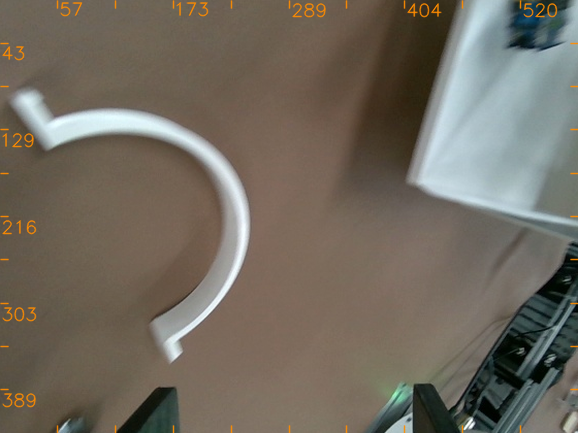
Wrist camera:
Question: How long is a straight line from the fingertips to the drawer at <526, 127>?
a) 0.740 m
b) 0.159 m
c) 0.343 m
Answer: c

